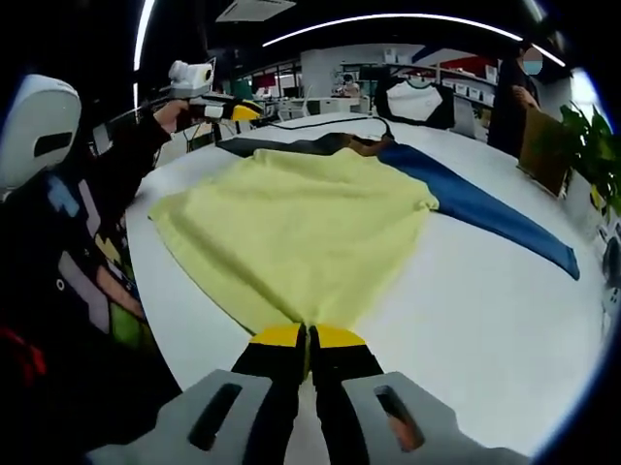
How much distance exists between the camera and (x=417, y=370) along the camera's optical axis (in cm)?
9.0

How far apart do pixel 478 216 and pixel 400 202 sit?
0.383 ft

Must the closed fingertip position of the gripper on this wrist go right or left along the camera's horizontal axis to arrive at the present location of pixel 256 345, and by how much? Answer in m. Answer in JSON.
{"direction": "left", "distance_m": 0.035}

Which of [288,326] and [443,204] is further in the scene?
[443,204]

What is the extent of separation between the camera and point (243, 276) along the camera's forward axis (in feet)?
0.508

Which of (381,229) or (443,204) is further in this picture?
(443,204)

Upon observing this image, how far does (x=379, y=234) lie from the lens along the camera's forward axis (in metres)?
0.184

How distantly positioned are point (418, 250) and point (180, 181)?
0.437m

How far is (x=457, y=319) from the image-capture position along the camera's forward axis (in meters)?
0.111

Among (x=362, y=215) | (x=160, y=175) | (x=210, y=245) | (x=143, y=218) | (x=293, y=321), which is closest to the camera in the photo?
(x=293, y=321)

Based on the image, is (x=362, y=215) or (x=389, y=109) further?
(x=389, y=109)

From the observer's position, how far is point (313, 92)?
17.599ft

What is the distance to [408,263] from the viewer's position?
0.160 m

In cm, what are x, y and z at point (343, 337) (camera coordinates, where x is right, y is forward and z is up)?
(1.7, 8.8, -5.1)

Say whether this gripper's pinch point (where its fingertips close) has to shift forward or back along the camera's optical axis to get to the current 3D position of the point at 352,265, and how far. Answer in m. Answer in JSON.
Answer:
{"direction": "forward", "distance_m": 0.032}

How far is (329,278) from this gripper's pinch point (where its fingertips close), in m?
0.031

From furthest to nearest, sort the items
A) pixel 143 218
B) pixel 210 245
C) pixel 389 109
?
pixel 389 109
pixel 143 218
pixel 210 245

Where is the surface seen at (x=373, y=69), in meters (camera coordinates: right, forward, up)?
(1.162, 2.693, 2.929)

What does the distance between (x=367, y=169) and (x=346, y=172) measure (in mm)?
37

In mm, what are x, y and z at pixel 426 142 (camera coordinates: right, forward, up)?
(352, 498, 265)

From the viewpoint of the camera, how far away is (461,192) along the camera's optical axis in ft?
0.800

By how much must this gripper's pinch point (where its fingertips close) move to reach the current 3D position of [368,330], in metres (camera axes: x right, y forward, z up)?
(0.027, -0.009, -0.010)

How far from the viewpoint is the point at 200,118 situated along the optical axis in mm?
294

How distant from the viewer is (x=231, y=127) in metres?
1.910

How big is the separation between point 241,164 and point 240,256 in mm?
243

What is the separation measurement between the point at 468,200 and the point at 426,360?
9.46 inches

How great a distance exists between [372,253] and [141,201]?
1.427ft
